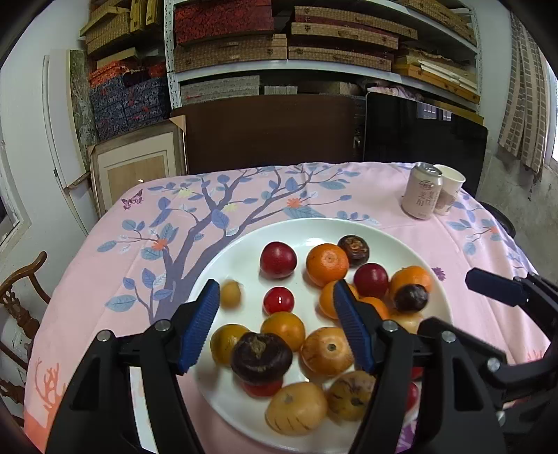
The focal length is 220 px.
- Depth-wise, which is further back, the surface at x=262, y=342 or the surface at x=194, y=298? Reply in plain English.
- Between the surface at x=262, y=342 and the surface at x=194, y=298, the object deeper in the scene is the surface at x=194, y=298.
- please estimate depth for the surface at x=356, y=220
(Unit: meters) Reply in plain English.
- The image puts the surface at x=356, y=220 at a depth of 0.320 m.
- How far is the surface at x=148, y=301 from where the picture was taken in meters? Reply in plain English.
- The depth of the surface at x=148, y=301 is 0.212 m.
